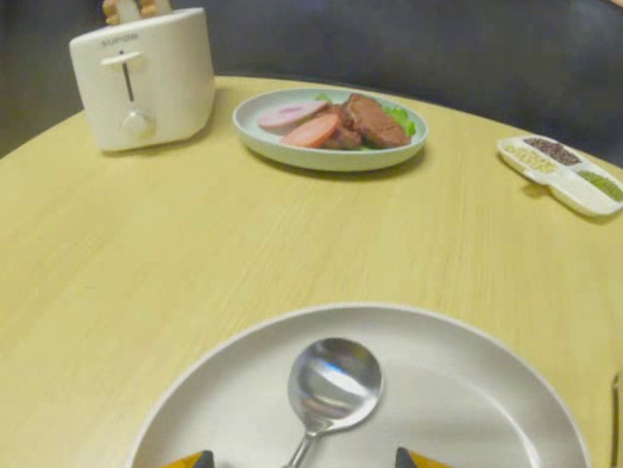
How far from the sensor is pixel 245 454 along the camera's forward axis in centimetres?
14.5

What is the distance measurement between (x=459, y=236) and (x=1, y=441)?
1.173ft

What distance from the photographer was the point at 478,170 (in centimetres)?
38.5

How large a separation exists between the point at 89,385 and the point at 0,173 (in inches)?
16.80

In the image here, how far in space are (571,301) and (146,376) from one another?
0.951ft

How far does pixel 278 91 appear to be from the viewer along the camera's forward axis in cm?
45.9

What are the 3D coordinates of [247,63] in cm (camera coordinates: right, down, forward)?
(-12.3, -39.6, 70.5)

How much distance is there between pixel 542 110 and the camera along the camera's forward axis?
0.556 m

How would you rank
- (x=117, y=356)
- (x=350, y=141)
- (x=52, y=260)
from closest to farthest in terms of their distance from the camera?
(x=117, y=356)
(x=52, y=260)
(x=350, y=141)

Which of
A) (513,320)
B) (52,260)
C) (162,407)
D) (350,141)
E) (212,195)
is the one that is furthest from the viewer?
(350,141)

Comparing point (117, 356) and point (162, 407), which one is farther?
point (117, 356)

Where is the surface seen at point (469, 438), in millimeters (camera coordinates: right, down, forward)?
(77, 109, 151)

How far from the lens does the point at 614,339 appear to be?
20.9 cm

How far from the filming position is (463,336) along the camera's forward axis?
7.27 inches

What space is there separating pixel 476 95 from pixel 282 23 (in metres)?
0.371

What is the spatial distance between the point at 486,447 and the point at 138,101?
16.92 inches

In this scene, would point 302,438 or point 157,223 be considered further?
point 157,223

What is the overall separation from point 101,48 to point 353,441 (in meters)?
0.419

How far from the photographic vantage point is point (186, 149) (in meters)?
0.399

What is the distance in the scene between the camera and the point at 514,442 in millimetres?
147

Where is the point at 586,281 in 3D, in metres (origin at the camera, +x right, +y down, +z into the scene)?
(0.222, 0.032, 0.257)

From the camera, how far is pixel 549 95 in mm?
534

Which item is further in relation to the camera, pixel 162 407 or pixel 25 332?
pixel 25 332
